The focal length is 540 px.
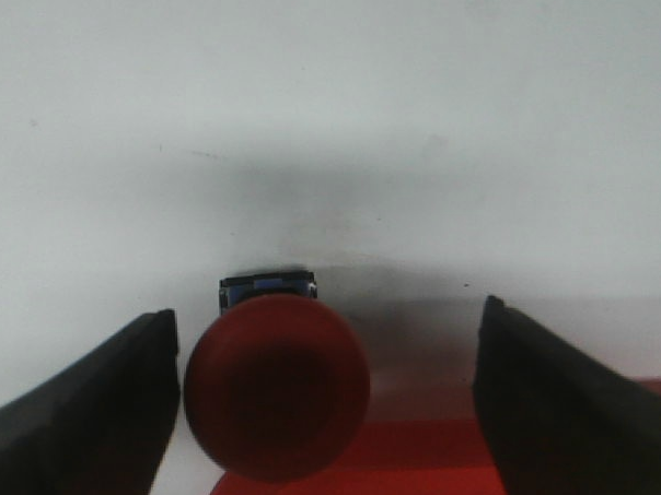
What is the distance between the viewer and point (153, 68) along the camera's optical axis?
0.589ft

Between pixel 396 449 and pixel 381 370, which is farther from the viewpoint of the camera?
pixel 381 370

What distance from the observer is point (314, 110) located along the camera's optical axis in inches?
7.39

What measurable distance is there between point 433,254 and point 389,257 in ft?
0.054

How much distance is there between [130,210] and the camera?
0.180 m

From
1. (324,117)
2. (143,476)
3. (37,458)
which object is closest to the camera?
(37,458)

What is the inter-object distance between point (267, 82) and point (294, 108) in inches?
0.51

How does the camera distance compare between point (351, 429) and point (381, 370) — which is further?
point (381, 370)

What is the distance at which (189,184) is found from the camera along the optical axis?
7.17 inches

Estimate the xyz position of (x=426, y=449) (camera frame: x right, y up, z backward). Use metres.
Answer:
(0.028, -0.060, -0.163)

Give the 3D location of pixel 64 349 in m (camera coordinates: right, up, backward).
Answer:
(-0.087, -0.033, -0.178)

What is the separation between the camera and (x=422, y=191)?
0.194 metres

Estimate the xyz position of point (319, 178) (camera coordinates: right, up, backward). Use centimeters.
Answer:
(-0.4, 2.4, -18.8)

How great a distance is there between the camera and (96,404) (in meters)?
0.081

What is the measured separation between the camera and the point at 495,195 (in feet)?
0.648

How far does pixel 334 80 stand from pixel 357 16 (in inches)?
0.96

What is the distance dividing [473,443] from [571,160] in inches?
4.30

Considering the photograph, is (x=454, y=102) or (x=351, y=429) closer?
(x=351, y=429)

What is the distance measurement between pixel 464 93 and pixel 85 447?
0.167m

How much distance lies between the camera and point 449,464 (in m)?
0.166

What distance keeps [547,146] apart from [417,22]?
0.067m

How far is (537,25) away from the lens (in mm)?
199

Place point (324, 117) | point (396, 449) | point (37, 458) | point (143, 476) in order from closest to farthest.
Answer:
point (37, 458) < point (143, 476) < point (396, 449) < point (324, 117)
